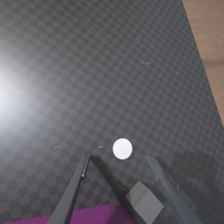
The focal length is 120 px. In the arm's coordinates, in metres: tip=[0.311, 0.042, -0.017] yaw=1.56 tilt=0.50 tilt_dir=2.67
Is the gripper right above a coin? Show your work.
Coin: at (122, 148)
Spot straight below the gripper: (114, 153)
Offset right in the picture ≈ 0.011 m
Offset up in the picture ≈ 0.005 m
Picture right, in the arm's axes = (cos(yaw), sin(yaw)) = (cos(1.56), sin(1.56)) = (0.011, 1.000)
Picture up, in the arm's axes = (-sin(yaw), cos(yaw)) = (-1.000, 0.011)
Move = offset right × picture right + offset up × picture up = 0.011 × (0.011, 1.000) + 0.005 × (-1.000, 0.011) = (-0.005, 0.011) m
Goal = tip + move = (0.311, 0.042) + (-0.005, 0.011) = (0.306, 0.053) m
Length of the move = √((-0.005)² + 0.011²) = 0.012 m
Lined up (within 0.02 m)? 0.012 < 0.02, so yes
